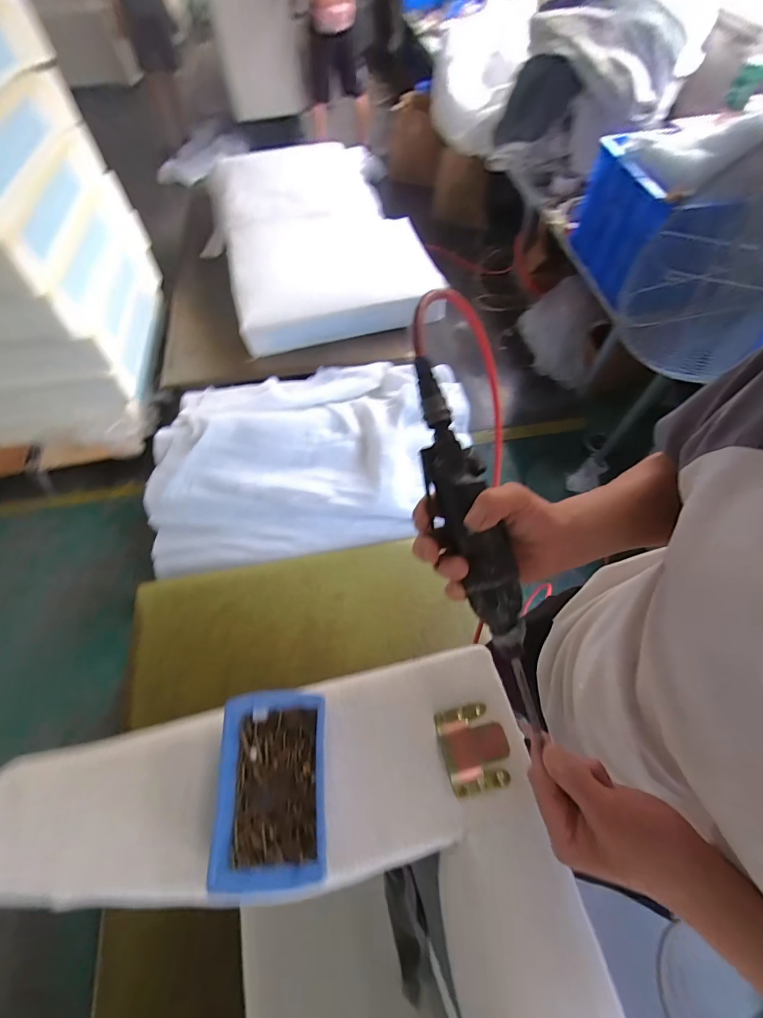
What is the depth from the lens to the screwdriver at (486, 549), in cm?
34.7
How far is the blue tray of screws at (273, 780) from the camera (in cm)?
37.4
